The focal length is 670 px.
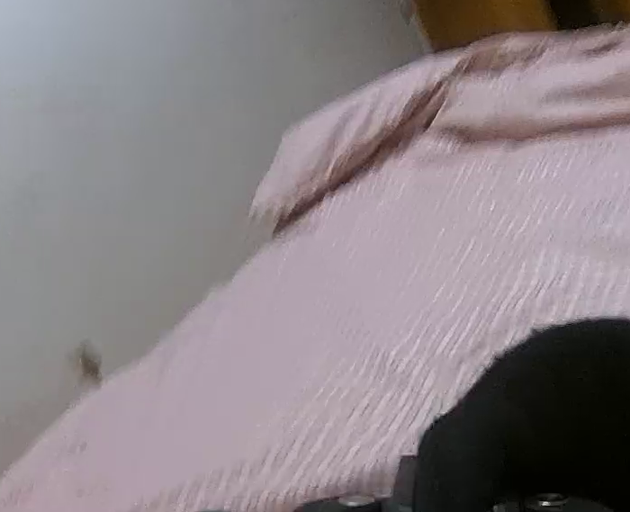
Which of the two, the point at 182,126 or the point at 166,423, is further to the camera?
the point at 182,126

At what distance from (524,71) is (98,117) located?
4.446 ft

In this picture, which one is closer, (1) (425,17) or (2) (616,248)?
(2) (616,248)

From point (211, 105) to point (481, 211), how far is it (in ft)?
5.63

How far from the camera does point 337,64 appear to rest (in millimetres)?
2828

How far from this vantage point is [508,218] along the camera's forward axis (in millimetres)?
652

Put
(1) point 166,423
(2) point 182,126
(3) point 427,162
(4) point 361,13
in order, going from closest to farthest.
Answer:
(1) point 166,423 → (3) point 427,162 → (2) point 182,126 → (4) point 361,13

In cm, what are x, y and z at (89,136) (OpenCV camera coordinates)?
(-67.5, -35.7, 187.5)

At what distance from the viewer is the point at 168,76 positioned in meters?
2.13

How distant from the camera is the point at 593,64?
0.87m

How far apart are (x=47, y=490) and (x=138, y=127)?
157.8 centimetres

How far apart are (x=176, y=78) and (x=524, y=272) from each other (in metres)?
1.85

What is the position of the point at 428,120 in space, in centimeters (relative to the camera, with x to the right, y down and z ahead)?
(17.5, -21.6, 102.8)

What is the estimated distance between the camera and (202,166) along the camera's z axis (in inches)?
86.14

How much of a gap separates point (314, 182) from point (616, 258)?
2.106 ft

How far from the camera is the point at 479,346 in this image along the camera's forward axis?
460 millimetres

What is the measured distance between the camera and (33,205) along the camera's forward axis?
5.597 feet

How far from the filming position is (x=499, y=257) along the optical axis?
0.58 metres

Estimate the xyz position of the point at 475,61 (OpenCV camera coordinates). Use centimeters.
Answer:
(24.9, -31.9, 102.5)

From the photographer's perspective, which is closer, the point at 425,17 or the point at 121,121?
the point at 121,121

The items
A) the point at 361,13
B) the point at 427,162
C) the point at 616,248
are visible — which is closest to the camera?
the point at 616,248

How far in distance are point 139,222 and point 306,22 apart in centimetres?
124.2

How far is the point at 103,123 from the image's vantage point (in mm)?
1915
